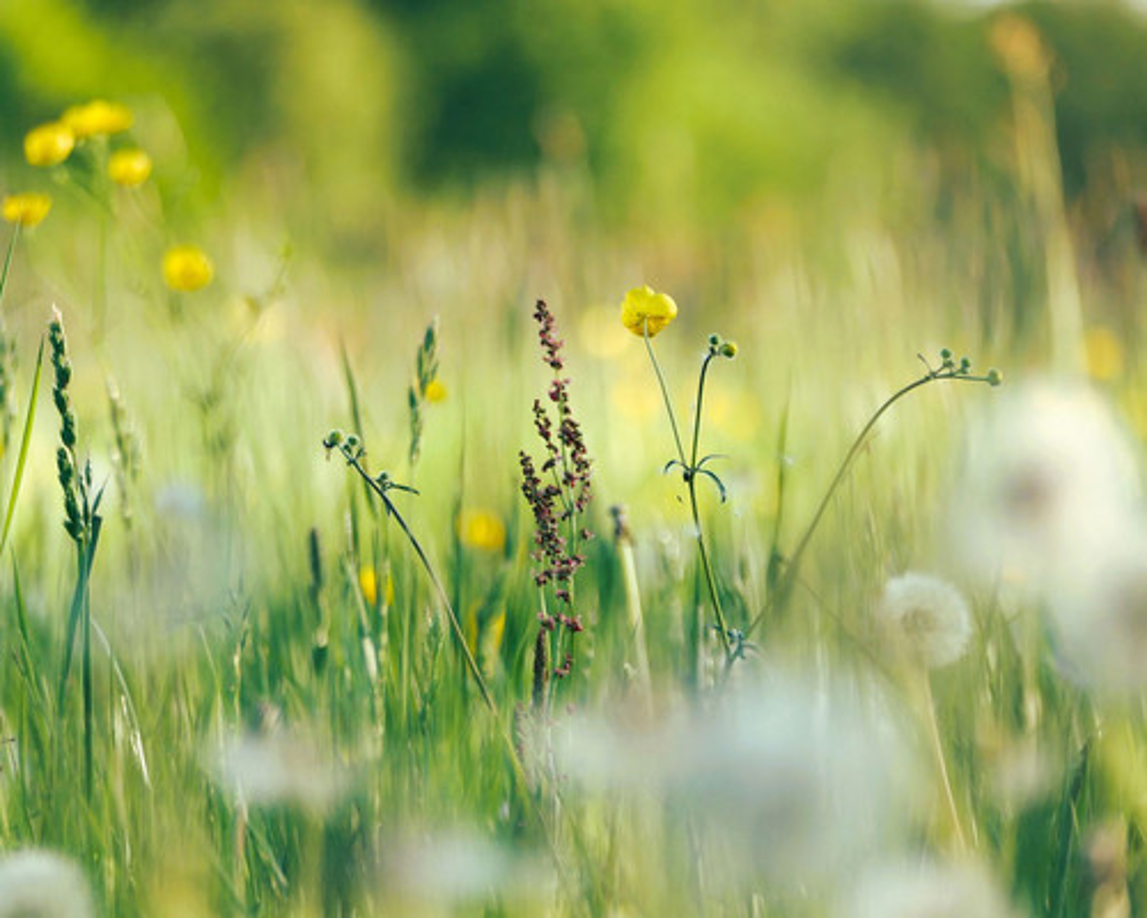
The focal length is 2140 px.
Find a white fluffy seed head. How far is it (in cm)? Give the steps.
Pixel: (1042, 487)
Edges: (996, 584), (1088, 389)
Size in pixels = sqrt((1088 - 996)**2 + (584 - 389)**2) = 216 px
Physical size ~ 4.7 cm
Distance = focal length * physical size / size in pixels = 2140 * 4.7 / 216 = 46.6 cm
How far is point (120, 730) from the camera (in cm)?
47.7
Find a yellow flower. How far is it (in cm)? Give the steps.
Pixel: (97, 118)
Edges: (63, 120), (129, 115)
Size in pixels = sqrt((129 - 63)**2 + (120 - 115)**2) = 66 px
Physical size ~ 2.4 cm
Distance = focal length * physical size / size in pixels = 2140 * 2.4 / 66 = 77.8 cm
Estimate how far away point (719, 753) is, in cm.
38.5
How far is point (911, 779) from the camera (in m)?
0.426
